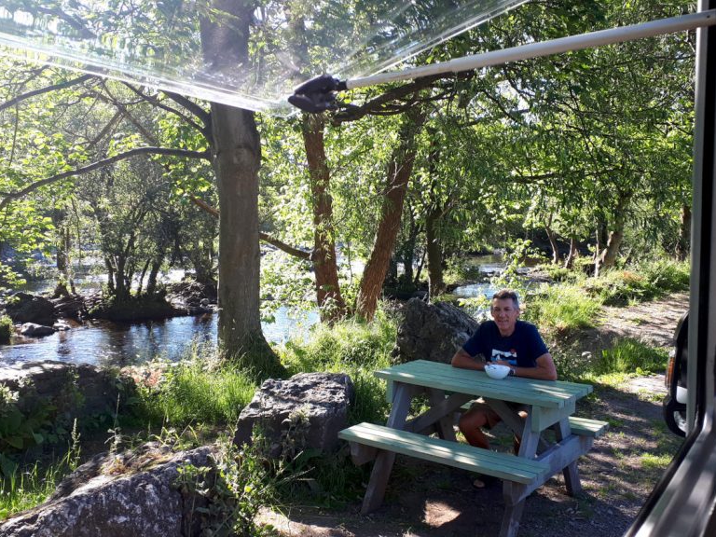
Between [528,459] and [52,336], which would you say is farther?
[52,336]

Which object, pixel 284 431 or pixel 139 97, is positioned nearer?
pixel 284 431

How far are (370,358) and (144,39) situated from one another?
6.68 m

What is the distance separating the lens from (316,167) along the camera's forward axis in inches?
455

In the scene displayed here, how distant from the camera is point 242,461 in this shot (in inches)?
177

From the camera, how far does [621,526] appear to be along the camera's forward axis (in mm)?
4366

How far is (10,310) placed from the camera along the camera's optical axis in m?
20.0

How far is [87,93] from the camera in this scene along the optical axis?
10.4 m

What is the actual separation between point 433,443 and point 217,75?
3025 mm

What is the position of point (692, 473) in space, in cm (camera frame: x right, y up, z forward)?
(88, -54, 180)

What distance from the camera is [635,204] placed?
1207cm

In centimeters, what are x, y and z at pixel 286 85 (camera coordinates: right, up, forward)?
(-23, 59, 219)

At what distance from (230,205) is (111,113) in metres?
9.07

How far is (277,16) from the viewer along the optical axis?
1.99m

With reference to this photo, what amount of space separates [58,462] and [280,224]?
32.4 ft

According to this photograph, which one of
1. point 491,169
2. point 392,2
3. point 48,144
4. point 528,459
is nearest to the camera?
point 392,2

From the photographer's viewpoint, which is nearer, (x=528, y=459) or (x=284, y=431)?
(x=528, y=459)

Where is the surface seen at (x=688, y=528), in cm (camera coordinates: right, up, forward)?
(68, -54, 142)

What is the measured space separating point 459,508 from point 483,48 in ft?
17.1

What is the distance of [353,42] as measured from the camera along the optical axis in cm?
212

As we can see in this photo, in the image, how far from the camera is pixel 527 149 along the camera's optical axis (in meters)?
9.61

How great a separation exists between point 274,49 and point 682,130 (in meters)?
9.34

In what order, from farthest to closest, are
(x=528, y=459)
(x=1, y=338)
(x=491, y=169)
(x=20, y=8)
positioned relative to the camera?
(x=1, y=338) > (x=491, y=169) > (x=528, y=459) > (x=20, y=8)
